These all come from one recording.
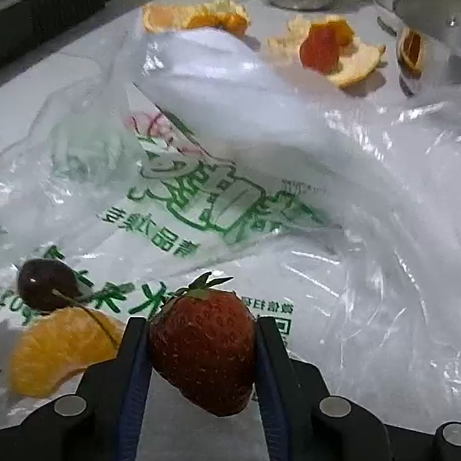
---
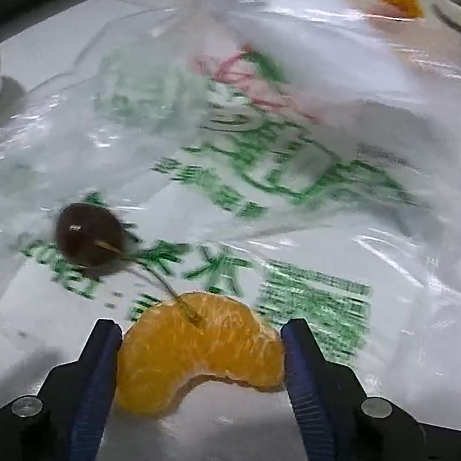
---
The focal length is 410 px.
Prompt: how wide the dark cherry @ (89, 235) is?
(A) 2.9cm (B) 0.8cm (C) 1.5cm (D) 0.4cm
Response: (A) 2.9cm

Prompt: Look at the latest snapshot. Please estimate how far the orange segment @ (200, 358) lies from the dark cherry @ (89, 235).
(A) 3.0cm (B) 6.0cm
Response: (B) 6.0cm

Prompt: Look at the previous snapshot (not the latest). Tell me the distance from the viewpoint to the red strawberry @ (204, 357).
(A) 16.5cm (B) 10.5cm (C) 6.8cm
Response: (B) 10.5cm

